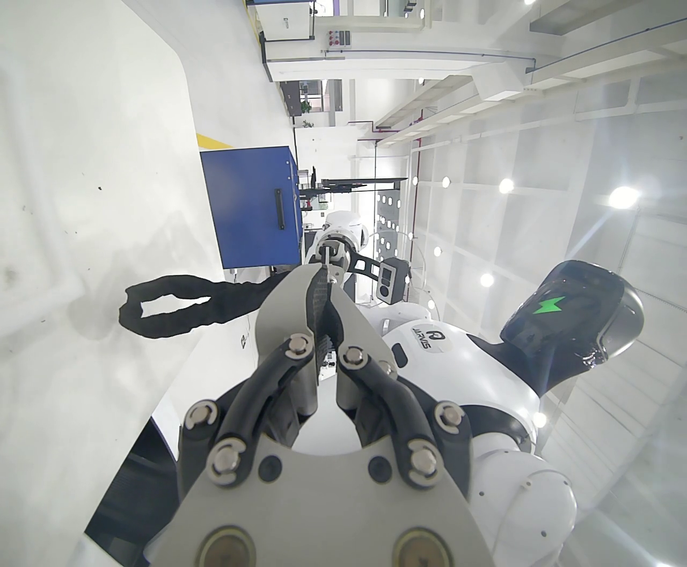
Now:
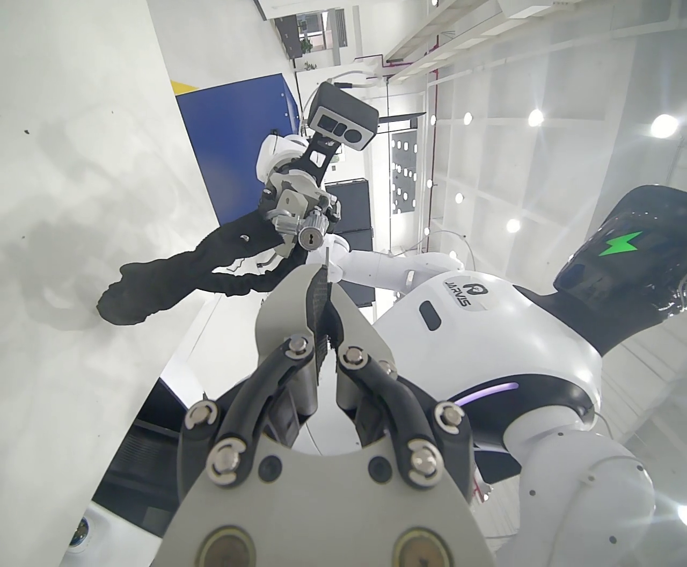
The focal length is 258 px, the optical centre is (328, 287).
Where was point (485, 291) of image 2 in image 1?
[443, 337]
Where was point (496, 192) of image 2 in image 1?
[471, 248]
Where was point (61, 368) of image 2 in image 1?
[99, 378]
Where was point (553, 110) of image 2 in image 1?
[522, 179]
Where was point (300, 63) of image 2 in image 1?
[299, 120]
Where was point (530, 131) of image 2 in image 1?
[501, 197]
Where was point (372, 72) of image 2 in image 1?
[362, 135]
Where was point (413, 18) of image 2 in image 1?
[402, 93]
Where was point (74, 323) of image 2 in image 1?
[112, 342]
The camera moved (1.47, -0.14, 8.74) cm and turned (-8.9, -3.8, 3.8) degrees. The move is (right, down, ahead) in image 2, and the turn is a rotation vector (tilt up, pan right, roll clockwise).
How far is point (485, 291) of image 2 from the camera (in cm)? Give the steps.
Match in image 1: (443, 337)
Lens distortion: small
Corrected for the turn = (443, 337) rotated by (8.9, 3.8, -3.8) degrees = (464, 289)
Parallax in x = 464 - 485 = -21 px
Pixels from centre = 464 - 328 = 136 px
Depth = (focal length · move right - pixels from centre · move ahead) / parallax = (258 · 1.47 - 136 · 8.74) / (-21) = (379.26 - 1188.64) / (-21) = -809.38 / (-21) = 38.5 cm
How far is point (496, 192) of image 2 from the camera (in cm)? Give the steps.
Match in image 1: (471, 248)
Lens distortion: small
Corrected for the turn = (471, 248) rotated by (8.9, 3.8, -3.8) degrees = (496, 192)
Parallax in x = 496 - 496 = 0 px, too small to triangulate
Depth ≈ 478.7 cm
